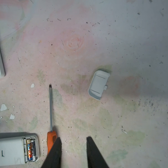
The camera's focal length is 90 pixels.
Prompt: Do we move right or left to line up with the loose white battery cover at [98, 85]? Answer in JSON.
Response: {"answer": "right"}

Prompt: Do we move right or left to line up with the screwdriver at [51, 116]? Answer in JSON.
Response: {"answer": "left"}

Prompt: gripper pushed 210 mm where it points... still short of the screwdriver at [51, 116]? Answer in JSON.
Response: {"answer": false}

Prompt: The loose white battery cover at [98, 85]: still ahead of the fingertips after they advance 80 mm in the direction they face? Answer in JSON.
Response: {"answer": true}

